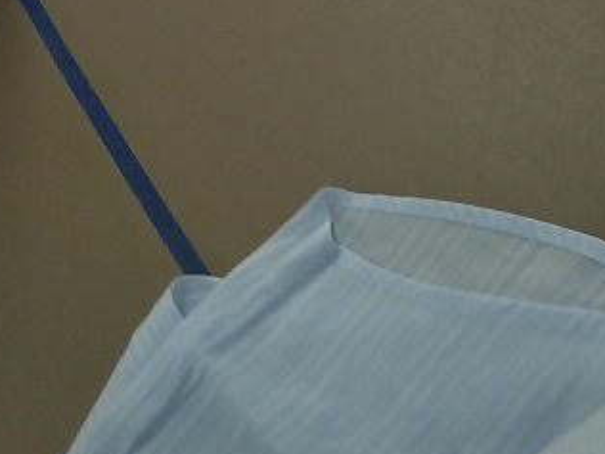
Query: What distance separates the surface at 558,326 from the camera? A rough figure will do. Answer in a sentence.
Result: Relative to the camera, the surface at 558,326 sits at a depth of 30 centimetres.
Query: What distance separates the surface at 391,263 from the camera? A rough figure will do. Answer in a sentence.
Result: Relative to the camera, the surface at 391,263 sits at a depth of 34 centimetres.
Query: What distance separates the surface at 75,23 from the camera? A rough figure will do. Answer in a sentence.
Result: Relative to the camera, the surface at 75,23 sits at a depth of 47 centimetres.
